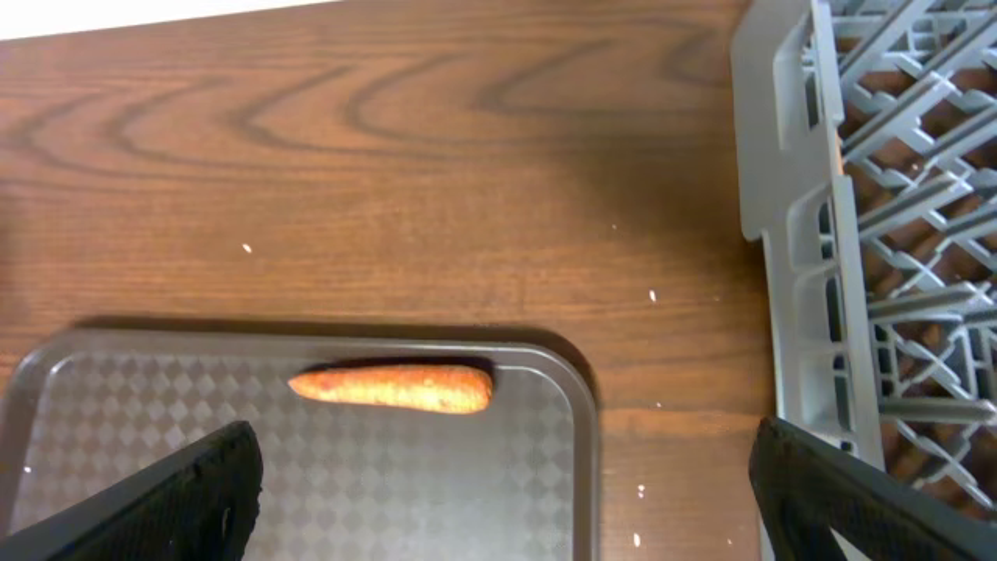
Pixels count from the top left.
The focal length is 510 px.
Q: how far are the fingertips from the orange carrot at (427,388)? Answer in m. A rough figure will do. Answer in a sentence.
The orange carrot at (427,388) lies roughly 0.22 meters from the fingertips.
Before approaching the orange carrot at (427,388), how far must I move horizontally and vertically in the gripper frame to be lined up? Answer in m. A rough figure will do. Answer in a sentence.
To line the gripper up with the orange carrot at (427,388) in its own frame, it should move 0.04 meters to the left and 0.12 meters down.
